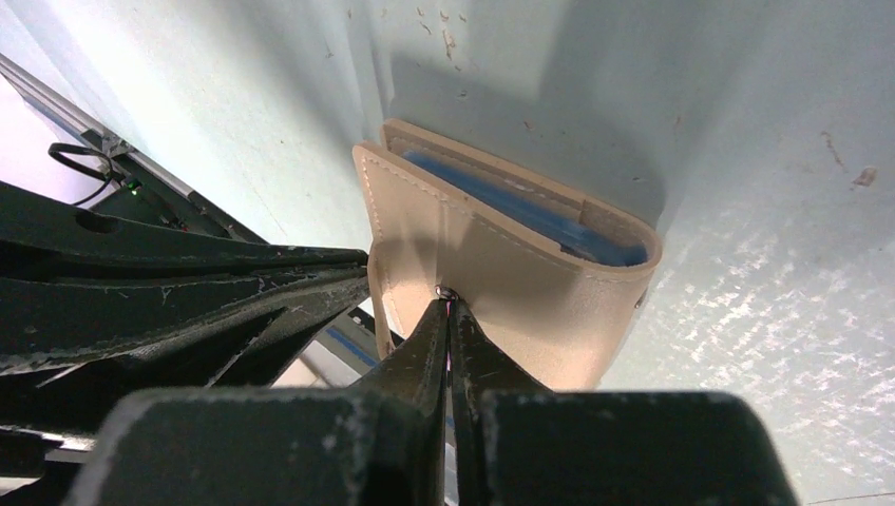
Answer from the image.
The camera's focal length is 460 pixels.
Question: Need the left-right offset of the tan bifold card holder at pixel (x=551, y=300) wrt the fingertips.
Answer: 0.024 metres to the right

